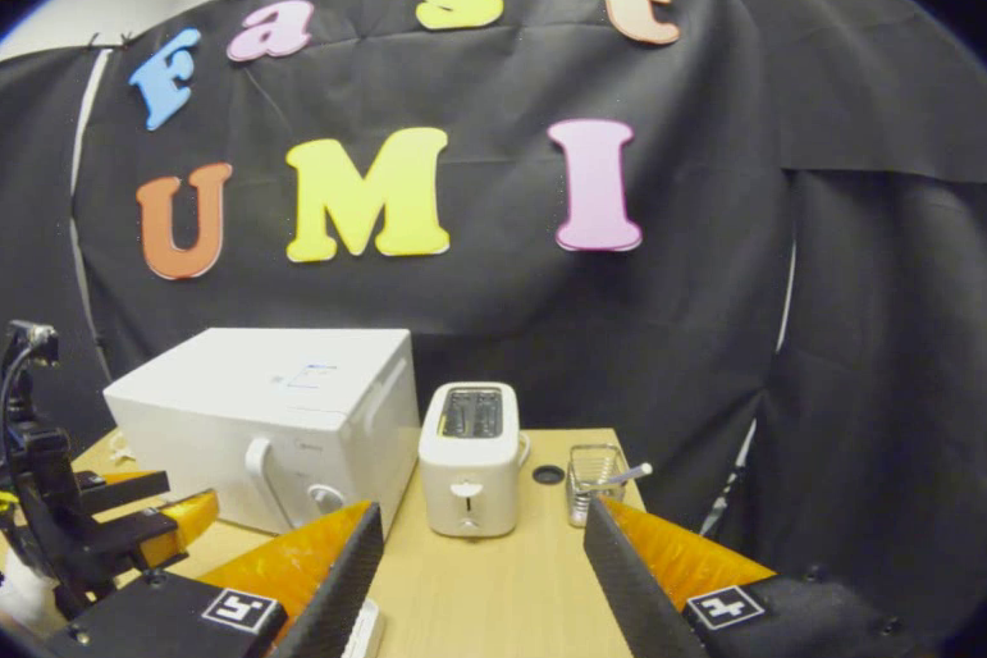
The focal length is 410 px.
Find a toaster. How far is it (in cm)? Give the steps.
Position in the image: (470, 455)
Endpoints: (419, 460), (524, 460)
Apparent size = 524 - 419 = 105 px
True size ≈ 13.1 cm
Distance from the camera = focal length × true size / apparent size = 410 × 13.1 / 105 = 51.2 cm
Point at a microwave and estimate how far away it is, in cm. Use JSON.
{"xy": [273, 417], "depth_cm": 40.3}
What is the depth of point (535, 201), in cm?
74.8
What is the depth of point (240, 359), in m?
0.570
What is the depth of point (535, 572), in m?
0.448
